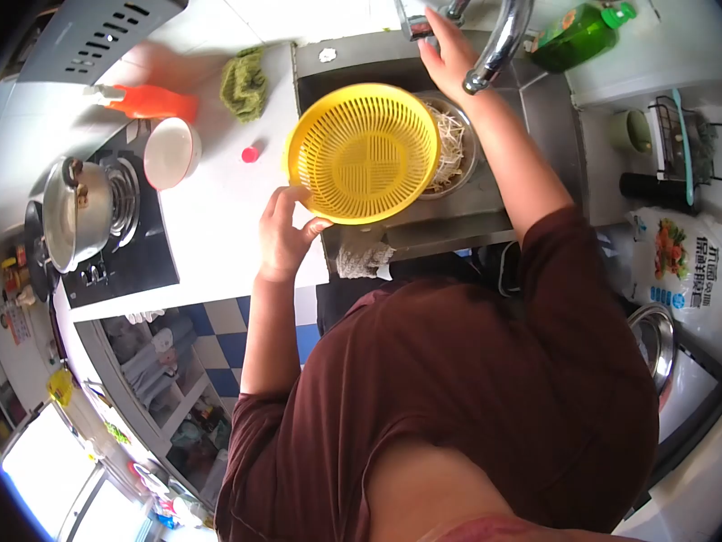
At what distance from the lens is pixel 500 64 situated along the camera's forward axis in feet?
0.514

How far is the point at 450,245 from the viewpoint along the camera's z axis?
0.544 m

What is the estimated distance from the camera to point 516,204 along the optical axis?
0.307 meters

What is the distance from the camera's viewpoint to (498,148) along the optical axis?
0.912 feet

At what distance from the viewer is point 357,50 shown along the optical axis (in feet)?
1.309

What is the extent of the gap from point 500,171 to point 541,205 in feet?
0.216

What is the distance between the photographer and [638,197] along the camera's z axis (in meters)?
0.421

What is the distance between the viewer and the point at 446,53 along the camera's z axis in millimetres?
251

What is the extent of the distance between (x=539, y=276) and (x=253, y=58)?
566 mm

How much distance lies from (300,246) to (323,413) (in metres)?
0.208

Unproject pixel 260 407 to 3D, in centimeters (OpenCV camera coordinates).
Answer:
(-12.9, 17.2, 30.5)

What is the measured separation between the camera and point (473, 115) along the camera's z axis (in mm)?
278

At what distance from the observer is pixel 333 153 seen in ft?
1.332

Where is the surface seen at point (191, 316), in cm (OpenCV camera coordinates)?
(-94.8, 25.3, 133.3)

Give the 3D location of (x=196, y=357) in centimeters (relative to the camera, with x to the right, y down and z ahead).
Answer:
(-103.7, 53.8, 146.6)

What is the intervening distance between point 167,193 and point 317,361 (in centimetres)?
49.6
